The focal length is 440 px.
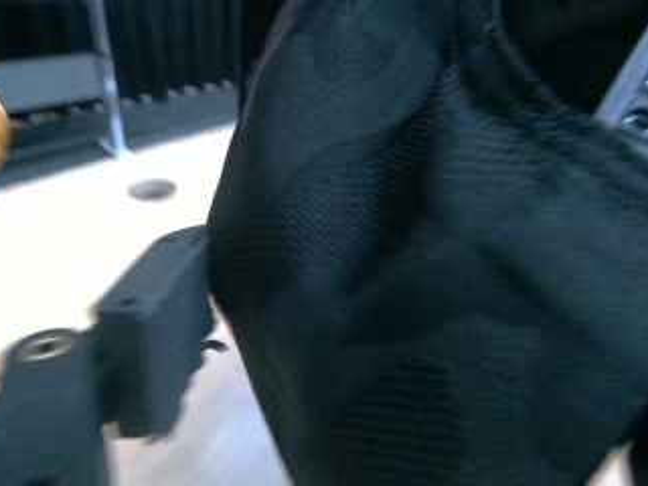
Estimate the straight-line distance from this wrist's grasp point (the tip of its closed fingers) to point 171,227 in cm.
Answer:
32.2

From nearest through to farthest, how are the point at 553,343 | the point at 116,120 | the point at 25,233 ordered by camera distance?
the point at 553,343 < the point at 25,233 < the point at 116,120

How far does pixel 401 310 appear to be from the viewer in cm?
7.0

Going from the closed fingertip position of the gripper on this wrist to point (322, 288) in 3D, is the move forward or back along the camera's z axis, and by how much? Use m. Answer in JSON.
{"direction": "back", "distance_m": 0.038}

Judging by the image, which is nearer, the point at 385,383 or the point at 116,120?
the point at 385,383

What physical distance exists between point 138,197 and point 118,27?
1934 mm

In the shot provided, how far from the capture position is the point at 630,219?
67 mm

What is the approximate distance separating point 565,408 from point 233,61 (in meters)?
2.744

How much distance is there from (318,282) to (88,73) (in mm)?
1834

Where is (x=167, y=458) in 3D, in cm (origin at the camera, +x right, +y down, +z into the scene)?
(-8.4, 11.5, 23.0)

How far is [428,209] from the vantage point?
7.0 centimetres

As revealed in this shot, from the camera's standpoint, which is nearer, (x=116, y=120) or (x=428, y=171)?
(x=428, y=171)

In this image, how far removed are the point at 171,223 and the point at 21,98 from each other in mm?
1450

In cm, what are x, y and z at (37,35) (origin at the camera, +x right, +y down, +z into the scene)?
(-110.6, -80.1, 163.9)

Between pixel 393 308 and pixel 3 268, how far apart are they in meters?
0.368

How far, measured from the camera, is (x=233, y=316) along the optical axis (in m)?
0.091

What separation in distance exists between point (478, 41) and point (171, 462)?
0.788 ft

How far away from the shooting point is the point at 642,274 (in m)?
0.066

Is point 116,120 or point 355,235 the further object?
point 116,120

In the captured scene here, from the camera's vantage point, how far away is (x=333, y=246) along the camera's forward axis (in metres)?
0.077

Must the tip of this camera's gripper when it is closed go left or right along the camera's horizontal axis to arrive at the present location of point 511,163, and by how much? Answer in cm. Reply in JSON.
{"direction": "right", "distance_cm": 2.4}

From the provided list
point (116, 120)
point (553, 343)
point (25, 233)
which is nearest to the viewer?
point (553, 343)

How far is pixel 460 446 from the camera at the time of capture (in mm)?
66

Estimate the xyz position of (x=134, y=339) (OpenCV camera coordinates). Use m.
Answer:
(-0.031, 0.016, 0.071)

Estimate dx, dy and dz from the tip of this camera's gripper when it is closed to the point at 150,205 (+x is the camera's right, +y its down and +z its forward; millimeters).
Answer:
(-176, -44, 312)

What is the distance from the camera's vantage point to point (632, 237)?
0.067m

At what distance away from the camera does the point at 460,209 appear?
0.068m
